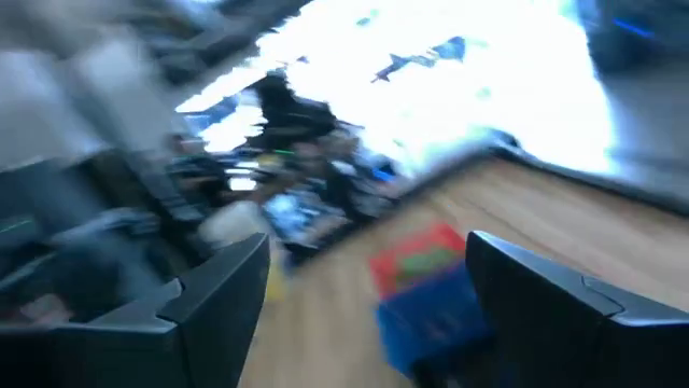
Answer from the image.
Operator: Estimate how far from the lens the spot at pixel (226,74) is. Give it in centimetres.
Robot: 278.4 cm
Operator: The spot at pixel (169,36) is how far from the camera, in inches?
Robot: 105.3 in
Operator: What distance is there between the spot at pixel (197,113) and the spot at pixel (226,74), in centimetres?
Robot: 38.7 cm
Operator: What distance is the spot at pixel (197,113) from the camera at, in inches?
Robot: 108.6 in
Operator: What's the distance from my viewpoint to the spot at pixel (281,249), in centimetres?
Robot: 85.5 cm
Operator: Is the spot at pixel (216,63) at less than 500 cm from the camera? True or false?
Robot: true
